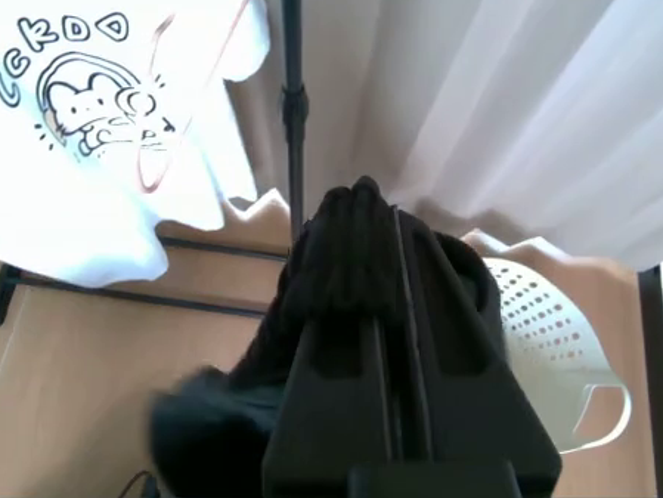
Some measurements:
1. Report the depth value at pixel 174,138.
Estimated at 70.5 cm.
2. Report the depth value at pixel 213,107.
Estimated at 73.2 cm.
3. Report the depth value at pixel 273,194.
Estimated at 139.5 cm.
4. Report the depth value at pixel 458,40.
Estimated at 65.5 cm.
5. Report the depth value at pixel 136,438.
Estimated at 115.7 cm.
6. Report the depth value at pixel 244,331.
Estimated at 125.9 cm.
